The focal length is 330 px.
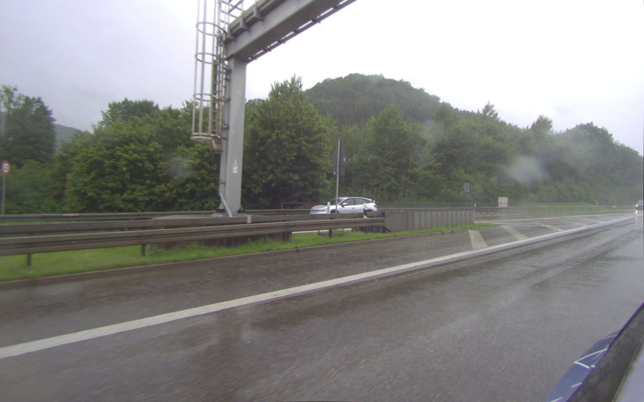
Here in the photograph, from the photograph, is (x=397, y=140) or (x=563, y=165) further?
(x=563, y=165)

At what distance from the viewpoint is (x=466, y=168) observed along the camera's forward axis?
48.9 metres

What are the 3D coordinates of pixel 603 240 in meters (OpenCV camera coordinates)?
(10.51, 1.54, 12.23)

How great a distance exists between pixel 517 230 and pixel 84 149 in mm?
26067

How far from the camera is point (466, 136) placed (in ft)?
164

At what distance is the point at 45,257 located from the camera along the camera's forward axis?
810 centimetres

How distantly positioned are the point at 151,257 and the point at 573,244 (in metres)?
12.9

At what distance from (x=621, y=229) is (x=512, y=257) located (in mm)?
12738

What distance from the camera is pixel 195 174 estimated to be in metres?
22.7

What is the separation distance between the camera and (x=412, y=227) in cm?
1430

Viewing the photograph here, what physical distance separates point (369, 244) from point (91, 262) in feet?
25.3

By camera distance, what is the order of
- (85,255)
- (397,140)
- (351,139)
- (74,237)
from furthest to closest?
1. (351,139)
2. (397,140)
3. (85,255)
4. (74,237)

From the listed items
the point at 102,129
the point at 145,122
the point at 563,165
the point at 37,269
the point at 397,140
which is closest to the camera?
the point at 37,269

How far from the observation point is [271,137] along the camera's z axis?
24.9 m

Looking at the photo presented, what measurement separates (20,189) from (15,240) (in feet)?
171

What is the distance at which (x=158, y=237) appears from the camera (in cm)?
760

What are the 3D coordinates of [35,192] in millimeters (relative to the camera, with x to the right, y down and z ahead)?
(-37800, -592, 44635)

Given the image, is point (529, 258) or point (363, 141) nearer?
point (529, 258)

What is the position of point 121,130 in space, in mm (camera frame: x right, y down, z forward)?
(-13601, -4463, 23107)

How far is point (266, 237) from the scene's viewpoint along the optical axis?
10.2 m

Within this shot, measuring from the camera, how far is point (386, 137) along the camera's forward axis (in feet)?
172

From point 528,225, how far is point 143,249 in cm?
1891

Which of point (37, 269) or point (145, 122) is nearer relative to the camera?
point (37, 269)
